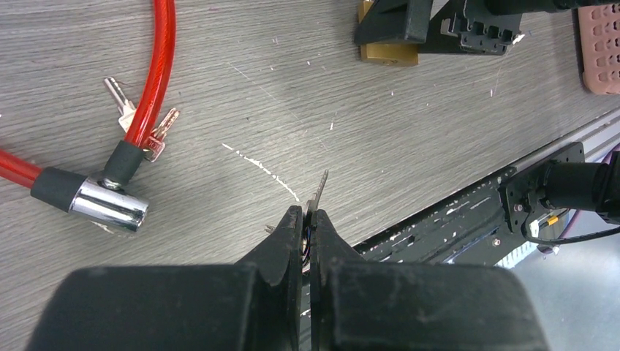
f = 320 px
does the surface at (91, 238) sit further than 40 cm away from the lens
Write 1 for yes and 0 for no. 0
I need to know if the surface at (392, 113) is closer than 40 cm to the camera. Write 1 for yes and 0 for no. 1
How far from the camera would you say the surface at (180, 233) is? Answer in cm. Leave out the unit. 23.1
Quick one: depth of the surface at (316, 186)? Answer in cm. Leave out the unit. 28.0
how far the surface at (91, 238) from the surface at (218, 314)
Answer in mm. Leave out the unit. 222
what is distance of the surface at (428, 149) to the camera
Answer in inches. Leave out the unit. 13.4
